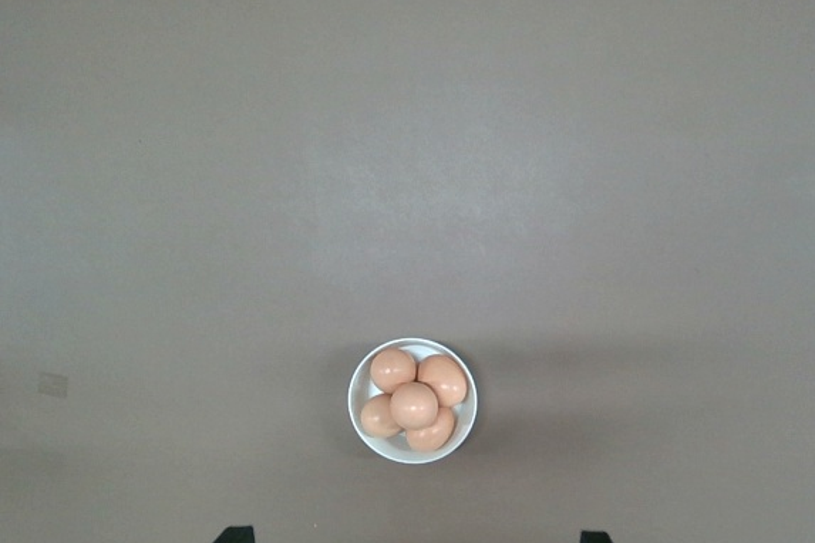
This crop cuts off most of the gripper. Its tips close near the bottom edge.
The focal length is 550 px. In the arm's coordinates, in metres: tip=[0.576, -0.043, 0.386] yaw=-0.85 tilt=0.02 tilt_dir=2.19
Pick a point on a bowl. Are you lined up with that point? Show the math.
Bowl: pixel (361, 390)
Where the gripper would land: (449, 364)
Error right in the image: about -0.083 m
Error up in the image: about -0.027 m
Image right, in the arm's axes = (cos(yaw), sin(yaw)) = (cos(-0.85), sin(-0.85)) = (0.660, -0.751)
Image up, in the arm's axes = (-sin(yaw), cos(yaw)) = (0.751, 0.660)
Move = error right * image right + error up * image up = -0.083 * (0.660, -0.751) + (-0.027) * (0.751, 0.660) = (-0.075, 0.045) m
Target = tip + move = (0.576, -0.043) + (-0.075, 0.045) = (0.501, 0.002) m
Length of the move = sqrt((-0.075)^2 + 0.045^2) = 0.087 m
Lined up (within 0.02 m)? 0.087 >= 0.02, so no
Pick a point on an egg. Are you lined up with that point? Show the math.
Egg: pixel (437, 371)
Where the gripper would land: (449, 364)
Error right in the image: about -0.012 m
Error up in the image: about -0.007 m
Image right, in the arm's axes = (cos(yaw), sin(yaw)) = (cos(-0.85), sin(-0.85)) = (0.660, -0.751)
Image up, in the arm's axes = (-sin(yaw), cos(yaw)) = (0.751, 0.660)
Move = error right * image right + error up * image up = -0.012 * (0.660, -0.751) + (-0.007) * (0.751, 0.660) = (-0.013, 0.004) m
Target = tip + move = (0.576, -0.043) + (-0.013, 0.004) = (0.563, -0.039) m
Length of the move = sqrt((-0.013)^2 + 0.004^2) = 0.014 m
Lined up (within 0.02 m)? 0.014 < 0.02, so yes
